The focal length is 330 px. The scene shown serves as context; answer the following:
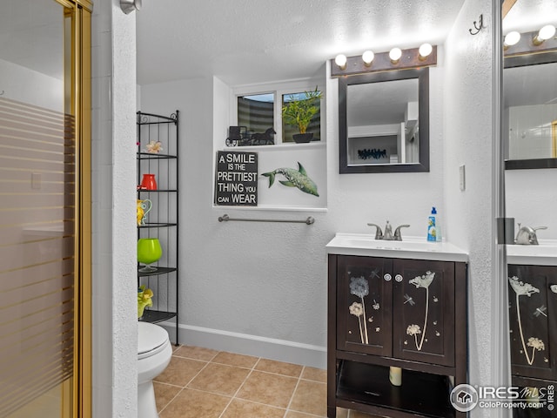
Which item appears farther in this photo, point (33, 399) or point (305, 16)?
point (305, 16)

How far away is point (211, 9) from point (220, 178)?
125 centimetres

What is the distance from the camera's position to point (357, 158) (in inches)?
91.2

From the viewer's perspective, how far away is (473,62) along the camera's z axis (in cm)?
151

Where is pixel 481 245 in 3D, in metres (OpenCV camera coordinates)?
(0.88, 0.16, 1.42)

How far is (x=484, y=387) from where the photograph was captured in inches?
55.2

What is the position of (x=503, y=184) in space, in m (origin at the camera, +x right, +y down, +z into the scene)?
(0.81, -0.09, 1.17)

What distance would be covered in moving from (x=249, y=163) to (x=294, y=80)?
30.3 inches

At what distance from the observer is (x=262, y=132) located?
9.18ft

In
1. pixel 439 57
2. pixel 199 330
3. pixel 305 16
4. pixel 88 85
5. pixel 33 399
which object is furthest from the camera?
pixel 199 330

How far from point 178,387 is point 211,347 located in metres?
0.57

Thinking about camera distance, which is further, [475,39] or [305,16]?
[305,16]

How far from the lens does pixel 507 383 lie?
1.17m

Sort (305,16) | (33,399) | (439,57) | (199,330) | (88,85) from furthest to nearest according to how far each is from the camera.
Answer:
(199,330)
(439,57)
(305,16)
(88,85)
(33,399)

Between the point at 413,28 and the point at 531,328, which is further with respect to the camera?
the point at 413,28

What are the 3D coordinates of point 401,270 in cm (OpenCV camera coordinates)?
(65, 33, 174)

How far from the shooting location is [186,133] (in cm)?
274

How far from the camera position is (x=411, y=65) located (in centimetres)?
218

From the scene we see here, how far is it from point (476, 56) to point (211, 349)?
2.61 m

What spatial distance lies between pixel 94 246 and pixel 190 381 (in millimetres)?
1496

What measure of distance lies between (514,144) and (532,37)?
1.05 ft

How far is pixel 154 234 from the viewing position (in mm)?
2842

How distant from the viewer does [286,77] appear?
8.70 feet
